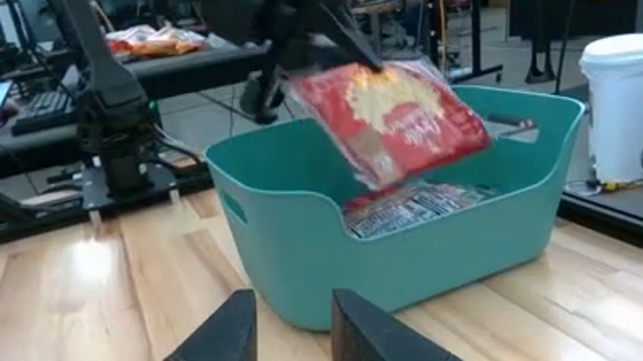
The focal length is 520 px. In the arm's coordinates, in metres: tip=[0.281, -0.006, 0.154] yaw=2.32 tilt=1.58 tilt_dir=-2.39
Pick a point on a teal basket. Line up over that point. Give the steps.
Teal basket: pixel (382, 271)
Where the gripper would land: below the picture
Gap right in the picture ~ 0.060 m
Gap up in the picture ~ 0.222 m
Picture right, in the arm's axes = (cos(yaw), sin(yaw)) = (cos(2.32), sin(2.32)) = (-0.681, 0.732)
Picture up, in the arm's axes = (-sin(yaw), cos(yaw)) = (-0.732, -0.681)
Move = gap right * picture right + gap up * picture up = 0.060 * (-0.681, 0.732) + 0.222 * (-0.732, -0.681) = (-0.203, -0.107) m
New position = tip + move = (0.281, -0.006) + (-0.203, -0.107) = (0.078, -0.113) m
Length of the move = sqrt((-0.203)**2 + (-0.107)**2) = 0.229 m
Already lined up (within 0.02 m)? 0.229 >= 0.02, so no
